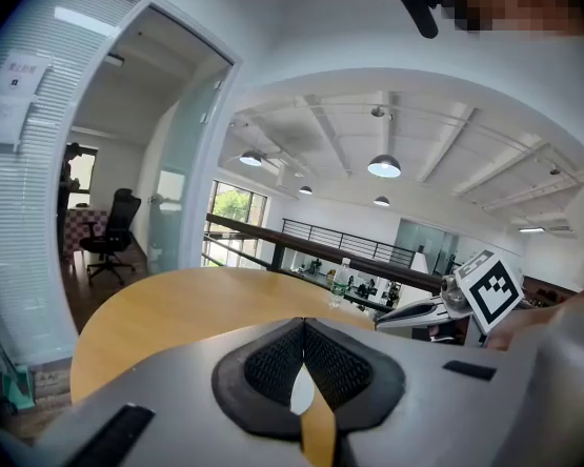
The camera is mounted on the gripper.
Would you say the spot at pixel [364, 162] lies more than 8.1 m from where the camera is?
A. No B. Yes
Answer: A. No
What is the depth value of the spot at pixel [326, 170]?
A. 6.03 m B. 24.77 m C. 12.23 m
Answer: A. 6.03 m
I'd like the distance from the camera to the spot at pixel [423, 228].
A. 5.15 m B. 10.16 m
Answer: A. 5.15 m
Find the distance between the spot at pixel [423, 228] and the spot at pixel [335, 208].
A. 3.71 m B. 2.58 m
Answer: A. 3.71 m
